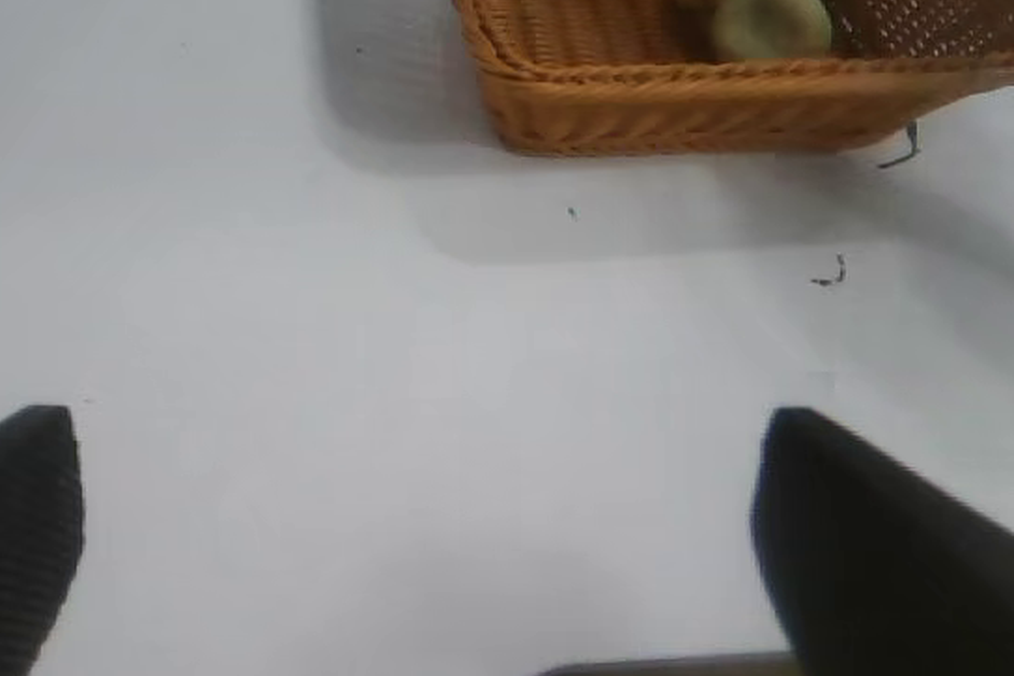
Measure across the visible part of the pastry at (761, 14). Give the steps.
True size ≈ 5.3 cm
Opposite edges: (714, 14), (828, 14)
Size in pixels = 828 - 714 = 114 px
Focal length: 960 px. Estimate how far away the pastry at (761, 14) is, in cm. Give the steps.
Depth = focal length · true size / size in pixels = 960 · 5.3 / 114 = 44.6 cm
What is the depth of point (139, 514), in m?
0.328
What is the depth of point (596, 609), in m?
0.327
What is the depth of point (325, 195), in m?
0.418
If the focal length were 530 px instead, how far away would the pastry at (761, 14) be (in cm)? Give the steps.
Depth = focal length · true size / size in pixels = 530 · 5.3 / 114 = 24.6 cm
